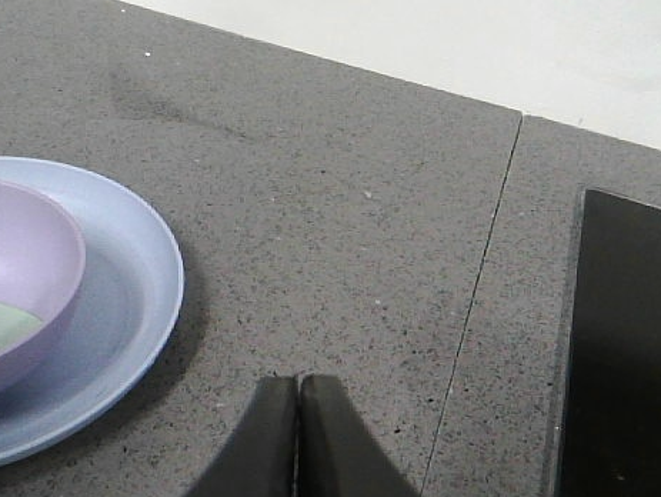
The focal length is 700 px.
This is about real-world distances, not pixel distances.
How far is the point at column 640, row 384 from the point at column 434, row 113?
Answer: The distance from the point at column 640, row 384 to the point at column 434, row 113 is 29.6 centimetres.
Where along the depth axis is the point at column 601, row 147, counting from the camera?
Answer: The point at column 601, row 147 appears at a camera distance of 59.8 centimetres.
Depth to the point at column 286, row 22, please.
Answer: From the look of it, the point at column 286, row 22 is 65.4 centimetres from the camera.
What's the depth to the point at column 90, row 9?
Answer: Along the camera's viewing axis, the point at column 90, row 9 is 67.5 centimetres out.
